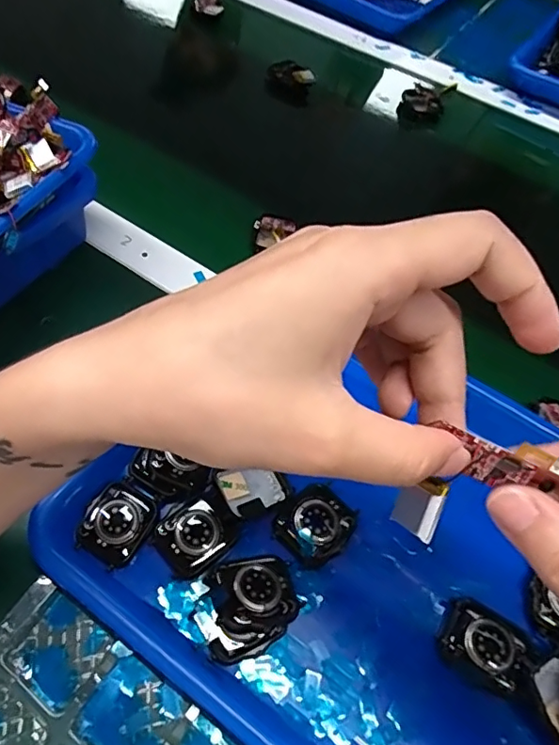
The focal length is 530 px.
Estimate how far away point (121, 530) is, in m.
0.30
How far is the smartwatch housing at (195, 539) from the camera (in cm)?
30.0
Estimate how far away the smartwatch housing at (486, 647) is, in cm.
28.0
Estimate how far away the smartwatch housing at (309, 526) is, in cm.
30.7
